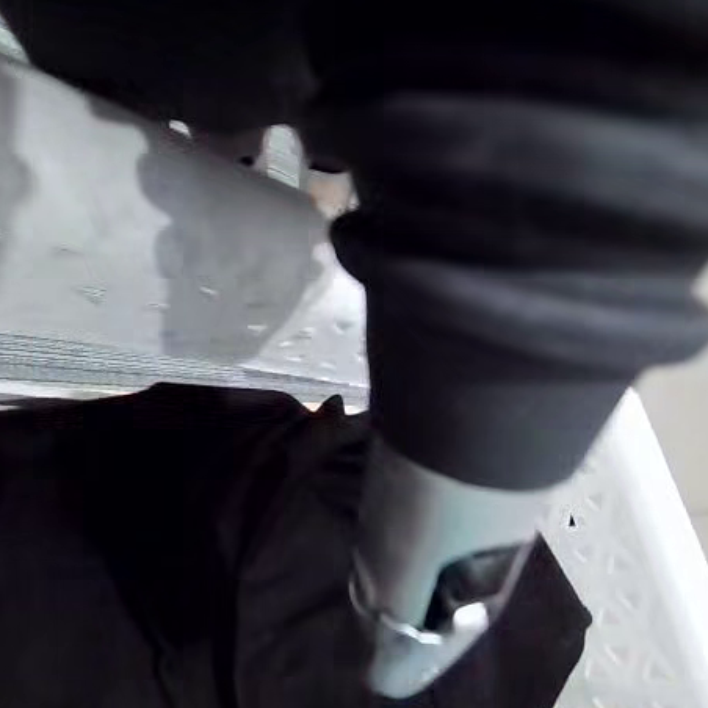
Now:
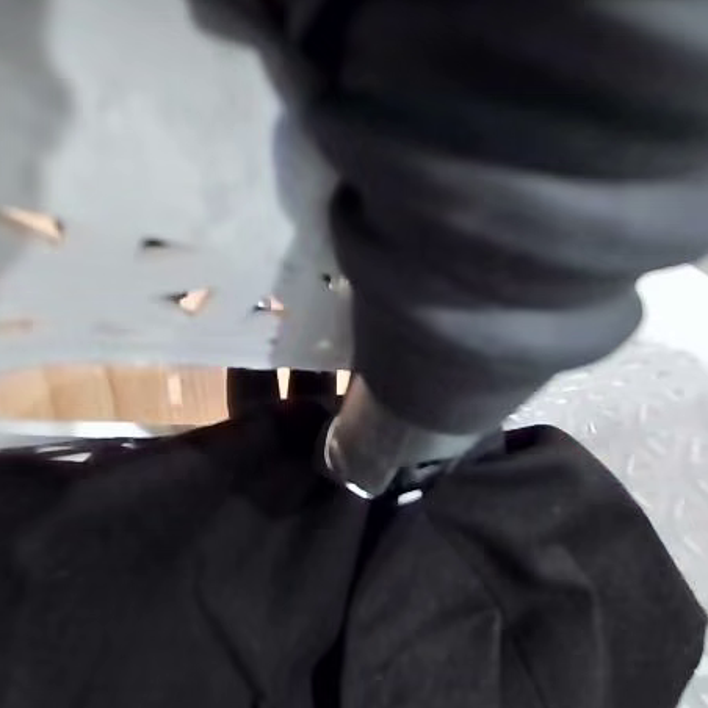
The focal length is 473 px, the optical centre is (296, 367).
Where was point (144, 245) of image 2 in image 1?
moved
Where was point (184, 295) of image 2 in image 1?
moved
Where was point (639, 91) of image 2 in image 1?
on the gripper
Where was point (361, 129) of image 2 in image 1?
on the gripper
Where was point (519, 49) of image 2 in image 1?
on the gripper
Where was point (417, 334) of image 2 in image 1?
on the gripper
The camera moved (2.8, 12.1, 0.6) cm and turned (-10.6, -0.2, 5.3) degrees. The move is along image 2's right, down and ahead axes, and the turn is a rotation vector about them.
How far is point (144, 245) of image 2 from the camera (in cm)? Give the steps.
In image 1: it moved, so can't triangulate
Depth ≈ 6.9 cm
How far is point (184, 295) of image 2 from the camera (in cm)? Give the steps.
In image 1: it moved, so can't triangulate
Depth ≈ 7.8 cm
